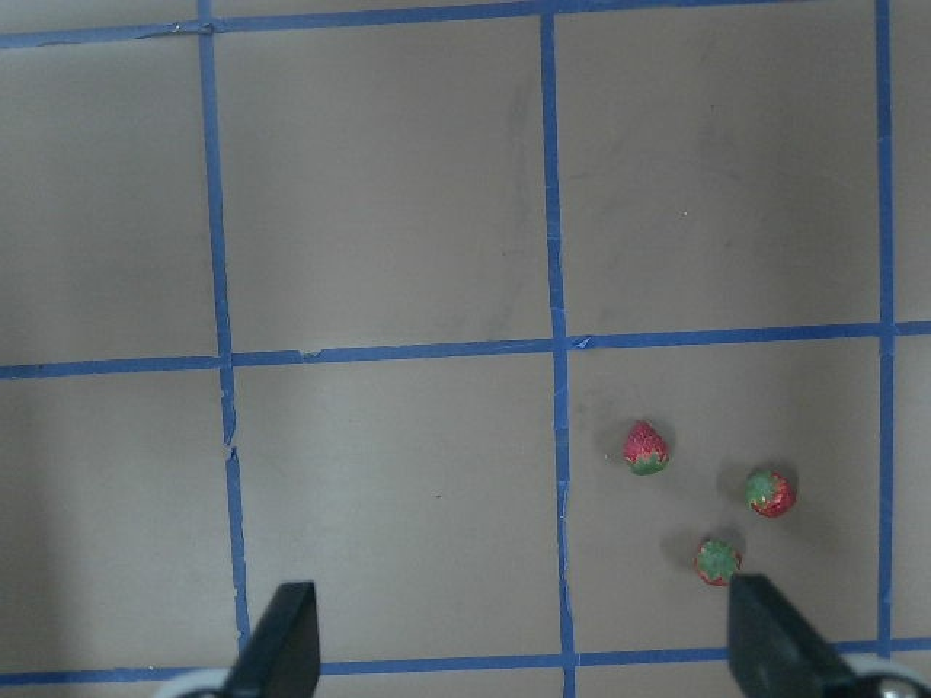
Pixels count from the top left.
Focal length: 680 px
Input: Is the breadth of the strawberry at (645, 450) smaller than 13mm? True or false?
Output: false
